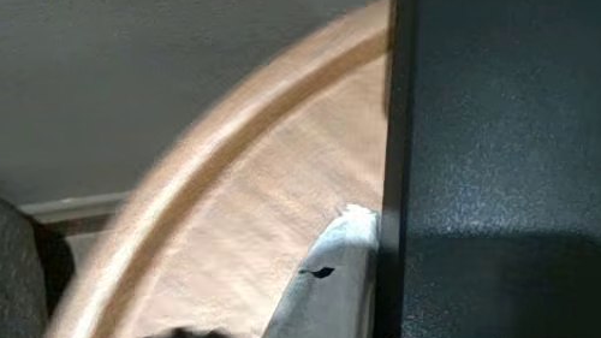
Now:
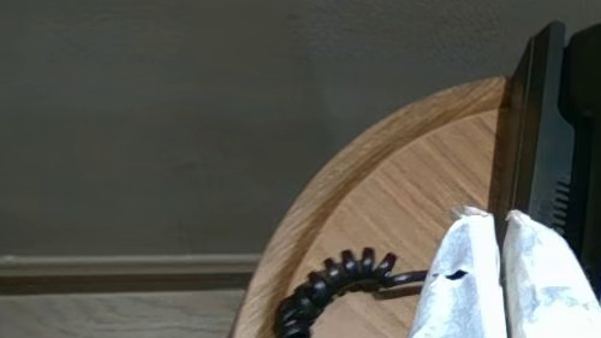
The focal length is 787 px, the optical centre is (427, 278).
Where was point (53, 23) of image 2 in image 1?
out of view
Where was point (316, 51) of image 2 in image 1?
out of view
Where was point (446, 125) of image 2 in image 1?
[331, 85]
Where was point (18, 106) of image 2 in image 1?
out of view
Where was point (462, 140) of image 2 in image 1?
[359, 104]
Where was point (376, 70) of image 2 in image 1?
out of view
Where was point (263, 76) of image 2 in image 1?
out of view
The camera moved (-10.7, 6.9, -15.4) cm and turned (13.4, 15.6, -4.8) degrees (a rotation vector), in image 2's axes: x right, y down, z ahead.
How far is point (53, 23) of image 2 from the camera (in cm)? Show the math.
In image 1: out of view, so can't triangulate
Depth by eye ≈ 43.6 cm
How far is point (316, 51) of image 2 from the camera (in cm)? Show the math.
In image 1: out of view, so can't triangulate
Depth by eye ≈ 50.7 cm
